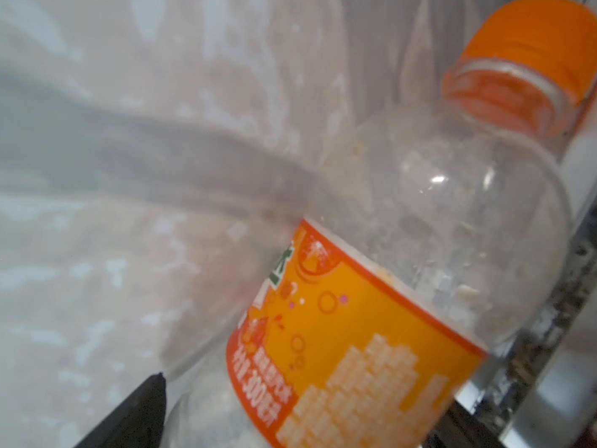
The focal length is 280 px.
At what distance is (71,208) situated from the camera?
0.066 meters

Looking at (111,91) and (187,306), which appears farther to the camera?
(187,306)

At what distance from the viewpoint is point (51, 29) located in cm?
5.3

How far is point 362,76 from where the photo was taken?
9.2 cm

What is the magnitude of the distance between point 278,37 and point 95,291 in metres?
0.080

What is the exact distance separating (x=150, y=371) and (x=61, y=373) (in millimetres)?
24

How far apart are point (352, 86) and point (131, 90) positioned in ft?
0.206

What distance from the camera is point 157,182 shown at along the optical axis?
0.073 meters

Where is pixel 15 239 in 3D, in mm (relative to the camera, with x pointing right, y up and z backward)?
(-65, -3, -63)

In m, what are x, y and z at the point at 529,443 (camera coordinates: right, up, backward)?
(0.056, -0.050, -0.070)

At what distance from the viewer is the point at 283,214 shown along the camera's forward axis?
0.096 meters

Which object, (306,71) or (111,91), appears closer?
(111,91)

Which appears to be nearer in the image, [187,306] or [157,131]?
[157,131]

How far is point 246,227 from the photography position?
91mm

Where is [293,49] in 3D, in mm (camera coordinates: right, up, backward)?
(-1, 44, -78)

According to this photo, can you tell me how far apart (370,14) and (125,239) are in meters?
0.092

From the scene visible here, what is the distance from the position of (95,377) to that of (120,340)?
14 mm

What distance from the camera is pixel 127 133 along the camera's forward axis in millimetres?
66

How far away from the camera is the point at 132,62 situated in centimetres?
6.2

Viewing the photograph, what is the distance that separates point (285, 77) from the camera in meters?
0.080

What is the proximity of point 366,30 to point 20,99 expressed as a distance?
8.8 centimetres
